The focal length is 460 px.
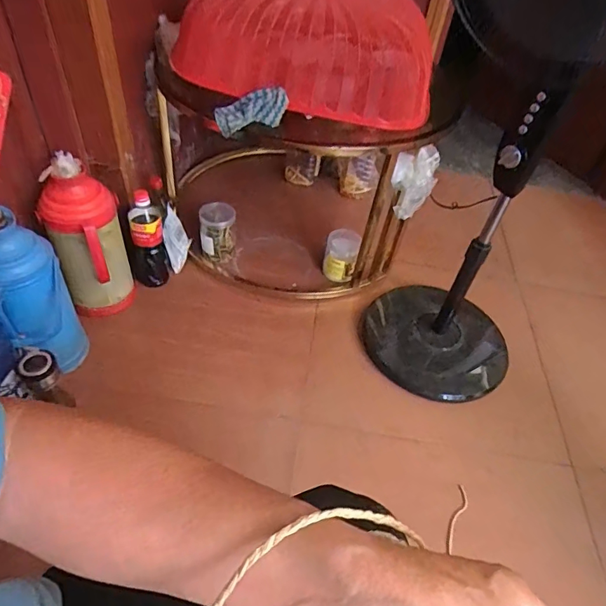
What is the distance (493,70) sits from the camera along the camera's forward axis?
1.11m

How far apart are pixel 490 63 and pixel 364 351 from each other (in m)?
0.75

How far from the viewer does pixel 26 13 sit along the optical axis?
2.192 ft

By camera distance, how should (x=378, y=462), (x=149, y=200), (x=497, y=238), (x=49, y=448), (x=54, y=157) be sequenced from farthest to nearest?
(x=497, y=238) → (x=149, y=200) → (x=378, y=462) → (x=54, y=157) → (x=49, y=448)

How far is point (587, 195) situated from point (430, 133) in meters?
1.02

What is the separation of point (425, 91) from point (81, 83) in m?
0.72

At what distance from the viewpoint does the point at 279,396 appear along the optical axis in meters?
1.03

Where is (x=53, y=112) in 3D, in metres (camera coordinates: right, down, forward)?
(-0.535, -0.409, 0.988)

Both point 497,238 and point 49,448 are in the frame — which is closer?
point 49,448

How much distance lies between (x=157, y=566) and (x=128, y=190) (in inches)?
40.00

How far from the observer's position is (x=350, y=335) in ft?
3.88

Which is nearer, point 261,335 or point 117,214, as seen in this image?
point 117,214

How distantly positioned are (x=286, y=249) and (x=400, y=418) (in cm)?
60.7

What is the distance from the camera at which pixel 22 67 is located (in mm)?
857

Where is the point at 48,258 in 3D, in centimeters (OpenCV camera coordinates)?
(-47.5, -8.2, 86.2)

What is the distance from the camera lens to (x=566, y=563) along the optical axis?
2.961ft

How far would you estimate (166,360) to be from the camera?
43.42 inches

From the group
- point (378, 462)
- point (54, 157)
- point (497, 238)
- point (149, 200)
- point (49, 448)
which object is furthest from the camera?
point (497, 238)

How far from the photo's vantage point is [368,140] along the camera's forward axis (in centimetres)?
101.4

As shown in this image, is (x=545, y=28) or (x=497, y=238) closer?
(x=545, y=28)

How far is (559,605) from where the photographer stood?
2.854 ft

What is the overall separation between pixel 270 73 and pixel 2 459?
0.97 metres

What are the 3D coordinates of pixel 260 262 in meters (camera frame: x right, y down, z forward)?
(-0.122, -0.118, 1.332)
